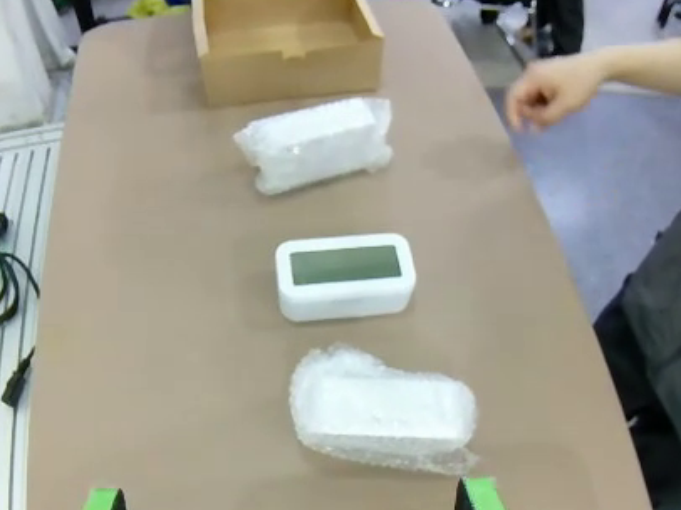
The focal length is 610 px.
> To grasp the bubble-wrapped clock near (314,143), what opening width is needed, in centimetres? Roughly is fine. Just the number.
8
> Need the closer of the open cardboard box and the bubble-wrapped clock near (314,143) to the camera.
bubble-wrapped clock
> Need depth of the bare white clock near (344,275) from the camera. Report lengths in centimetres. Roughly is fine. Just the number.
60
> Tell me how long the bubble-wrapped clock near (314,143) is, end to end. Report lengths in centimetres. Roughly is fine. Just the number.
16
